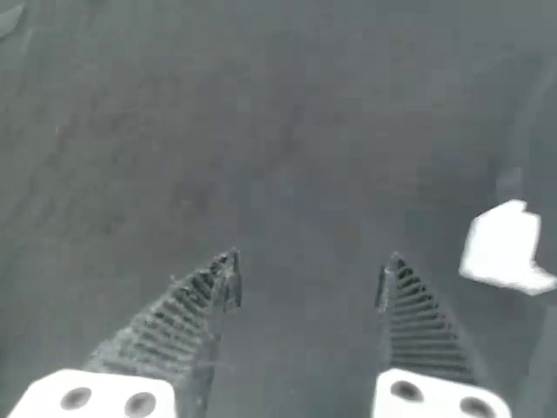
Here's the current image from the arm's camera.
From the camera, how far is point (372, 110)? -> roughly 29.4 cm
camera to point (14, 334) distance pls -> roughly 27.0 cm
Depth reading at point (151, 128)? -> roughly 27.6 cm
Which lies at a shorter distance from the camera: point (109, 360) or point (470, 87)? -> point (109, 360)
